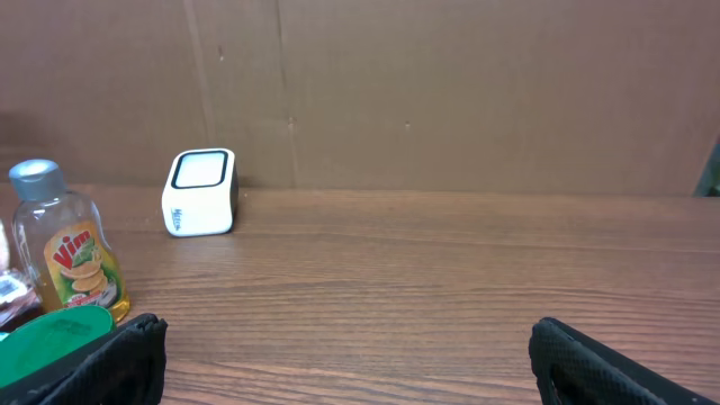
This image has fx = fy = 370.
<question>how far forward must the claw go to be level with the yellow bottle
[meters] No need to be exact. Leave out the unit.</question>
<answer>0.18</answer>
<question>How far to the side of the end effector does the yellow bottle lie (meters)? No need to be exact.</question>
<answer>0.24 to the left</answer>
